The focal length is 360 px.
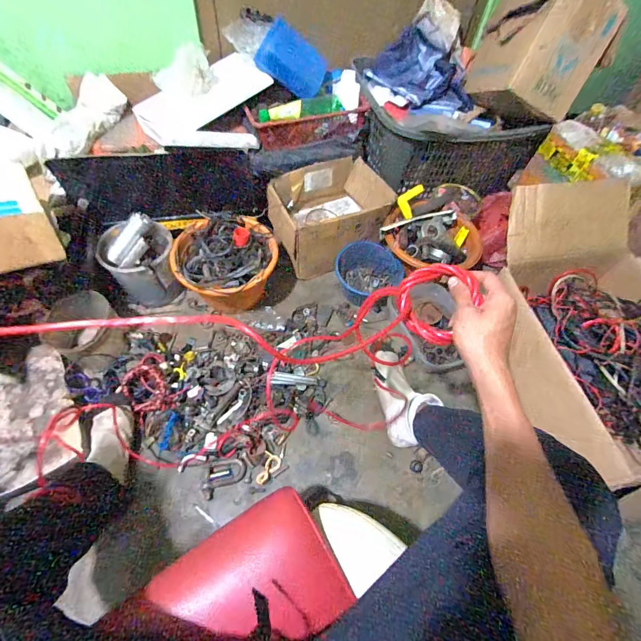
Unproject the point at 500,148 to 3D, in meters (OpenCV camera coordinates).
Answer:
(0.512, -0.488, 1.021)

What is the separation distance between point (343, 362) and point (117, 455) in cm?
52.7

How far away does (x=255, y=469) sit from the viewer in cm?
76.7

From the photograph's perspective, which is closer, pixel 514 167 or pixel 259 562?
pixel 259 562

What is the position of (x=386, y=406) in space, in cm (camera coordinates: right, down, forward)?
(15.1, 19.7, 82.2)

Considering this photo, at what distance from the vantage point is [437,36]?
1.04m

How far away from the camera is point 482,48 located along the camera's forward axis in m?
1.03

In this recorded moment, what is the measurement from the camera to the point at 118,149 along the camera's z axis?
949mm

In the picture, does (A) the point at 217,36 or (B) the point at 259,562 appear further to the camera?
(A) the point at 217,36

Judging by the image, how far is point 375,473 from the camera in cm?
79.5

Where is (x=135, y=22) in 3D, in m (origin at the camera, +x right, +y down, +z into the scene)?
(-0.522, -0.840, 1.012)

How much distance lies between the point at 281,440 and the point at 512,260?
0.69 m

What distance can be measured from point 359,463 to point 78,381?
64.4cm

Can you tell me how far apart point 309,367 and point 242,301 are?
0.867 feet

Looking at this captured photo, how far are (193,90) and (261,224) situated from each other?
0.35 m

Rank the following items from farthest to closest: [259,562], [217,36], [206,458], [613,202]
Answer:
[217,36], [613,202], [206,458], [259,562]

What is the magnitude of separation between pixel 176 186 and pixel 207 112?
20.4 centimetres

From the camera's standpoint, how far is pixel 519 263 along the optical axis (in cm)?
86.9

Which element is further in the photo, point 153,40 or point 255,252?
point 153,40

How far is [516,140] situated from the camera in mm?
1006

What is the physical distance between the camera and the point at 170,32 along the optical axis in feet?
3.46

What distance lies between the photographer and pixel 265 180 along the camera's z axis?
3.188 feet

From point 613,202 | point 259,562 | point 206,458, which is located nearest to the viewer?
point 259,562
